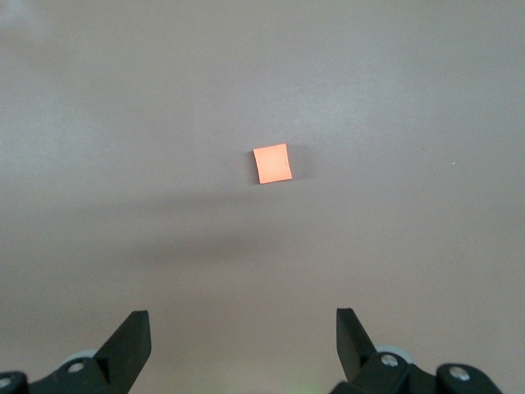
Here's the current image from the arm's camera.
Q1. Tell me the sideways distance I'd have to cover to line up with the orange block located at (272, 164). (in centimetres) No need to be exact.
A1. right: 3 centimetres

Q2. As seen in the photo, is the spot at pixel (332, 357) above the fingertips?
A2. no

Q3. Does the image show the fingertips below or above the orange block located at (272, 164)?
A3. below

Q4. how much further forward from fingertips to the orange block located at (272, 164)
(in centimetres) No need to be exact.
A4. 43 centimetres

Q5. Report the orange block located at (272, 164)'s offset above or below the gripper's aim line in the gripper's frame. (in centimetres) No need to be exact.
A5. up: 7 centimetres

